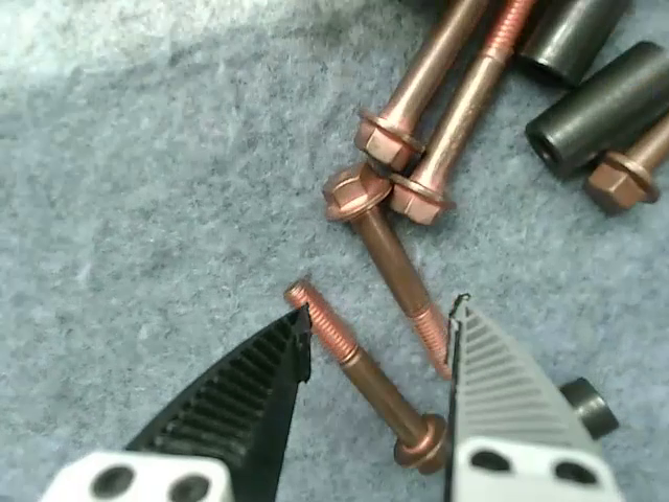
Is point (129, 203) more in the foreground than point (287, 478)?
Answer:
Yes
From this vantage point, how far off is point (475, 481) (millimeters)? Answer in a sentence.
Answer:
The depth of point (475, 481) is 70mm.
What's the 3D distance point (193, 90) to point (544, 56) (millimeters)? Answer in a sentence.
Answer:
The distance of point (193, 90) from point (544, 56) is about 92mm.
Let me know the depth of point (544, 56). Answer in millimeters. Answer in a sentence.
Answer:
Point (544, 56) sits 116mm from the camera.
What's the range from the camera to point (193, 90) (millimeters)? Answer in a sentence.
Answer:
The scene depth at point (193, 90) is 132mm.
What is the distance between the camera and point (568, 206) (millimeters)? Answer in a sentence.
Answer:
In this image, the depth of point (568, 206) is roughly 140mm.
